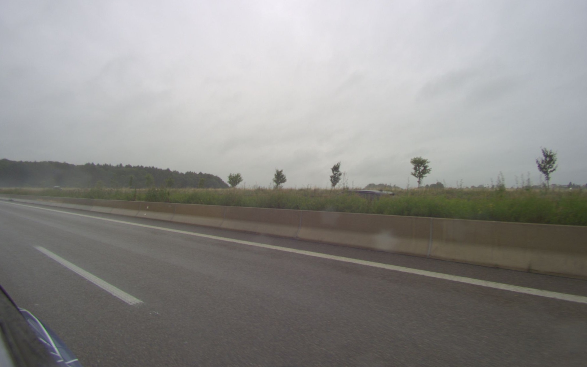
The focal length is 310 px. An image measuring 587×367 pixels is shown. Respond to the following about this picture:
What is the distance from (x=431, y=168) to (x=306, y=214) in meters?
25.7

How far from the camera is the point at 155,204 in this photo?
47.3 feet

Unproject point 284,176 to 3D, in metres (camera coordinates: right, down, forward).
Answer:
(-0.67, -0.92, 43.80)

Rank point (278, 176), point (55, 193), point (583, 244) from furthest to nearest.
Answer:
point (278, 176) > point (55, 193) > point (583, 244)

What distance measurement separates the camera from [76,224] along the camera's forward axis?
1308 centimetres

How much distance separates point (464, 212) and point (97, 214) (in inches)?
759

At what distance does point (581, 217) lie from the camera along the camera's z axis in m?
5.09

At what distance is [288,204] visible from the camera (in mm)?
9565

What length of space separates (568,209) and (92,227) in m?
14.2

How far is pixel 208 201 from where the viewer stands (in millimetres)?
12025

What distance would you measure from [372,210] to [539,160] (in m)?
24.5

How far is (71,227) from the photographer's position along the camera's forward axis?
12.0 m

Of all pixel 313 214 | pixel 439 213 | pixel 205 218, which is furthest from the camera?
pixel 205 218

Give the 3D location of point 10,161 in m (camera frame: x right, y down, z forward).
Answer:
(-3.61, -0.26, 3.96)

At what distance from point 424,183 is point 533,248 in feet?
78.1

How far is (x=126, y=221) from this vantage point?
14154mm

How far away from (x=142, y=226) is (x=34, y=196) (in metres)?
28.9

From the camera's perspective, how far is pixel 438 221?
6.24m

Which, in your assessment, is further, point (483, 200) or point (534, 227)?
point (483, 200)

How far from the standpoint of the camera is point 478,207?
5.96 metres

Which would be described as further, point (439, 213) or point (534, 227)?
point (439, 213)

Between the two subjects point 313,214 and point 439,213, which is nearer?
point 439,213

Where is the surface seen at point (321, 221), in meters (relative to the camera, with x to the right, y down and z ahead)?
(0.86, 1.00, 8.05)
